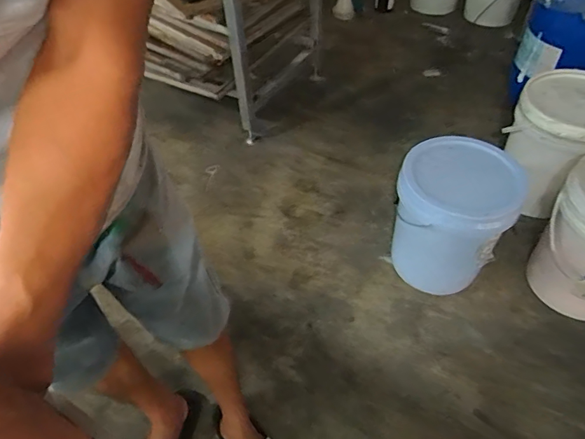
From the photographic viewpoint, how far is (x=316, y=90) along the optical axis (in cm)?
176.4

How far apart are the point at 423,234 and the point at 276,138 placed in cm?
77.7

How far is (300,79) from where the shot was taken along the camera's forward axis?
1732 millimetres

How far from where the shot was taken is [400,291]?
1.225 metres

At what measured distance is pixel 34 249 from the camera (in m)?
0.285

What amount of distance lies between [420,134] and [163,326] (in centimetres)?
135.8

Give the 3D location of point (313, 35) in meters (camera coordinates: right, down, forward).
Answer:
(0.081, -0.716, 1.739)

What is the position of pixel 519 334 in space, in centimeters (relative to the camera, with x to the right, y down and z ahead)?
(57.3, 28.9, 112.2)

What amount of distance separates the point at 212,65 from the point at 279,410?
1116 mm

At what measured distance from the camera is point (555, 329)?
44.33 inches

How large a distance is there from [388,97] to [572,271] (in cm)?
101.7

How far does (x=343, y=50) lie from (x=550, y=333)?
1.462 meters

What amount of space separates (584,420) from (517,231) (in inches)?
20.82

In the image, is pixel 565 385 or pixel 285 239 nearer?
pixel 565 385

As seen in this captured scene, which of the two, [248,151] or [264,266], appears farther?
[248,151]

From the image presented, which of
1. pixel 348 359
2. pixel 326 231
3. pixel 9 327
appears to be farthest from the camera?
pixel 326 231

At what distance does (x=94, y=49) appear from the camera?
0.299 meters

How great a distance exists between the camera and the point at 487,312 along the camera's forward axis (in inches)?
45.43

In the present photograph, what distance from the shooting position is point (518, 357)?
1.083m

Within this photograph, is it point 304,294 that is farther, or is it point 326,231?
point 326,231

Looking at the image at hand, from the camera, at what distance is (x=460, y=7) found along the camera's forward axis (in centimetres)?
219.3

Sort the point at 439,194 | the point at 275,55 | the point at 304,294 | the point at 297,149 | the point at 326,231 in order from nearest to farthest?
1. the point at 439,194
2. the point at 304,294
3. the point at 326,231
4. the point at 297,149
5. the point at 275,55

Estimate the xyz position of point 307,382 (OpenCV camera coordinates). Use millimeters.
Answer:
(36, 394, 1075)
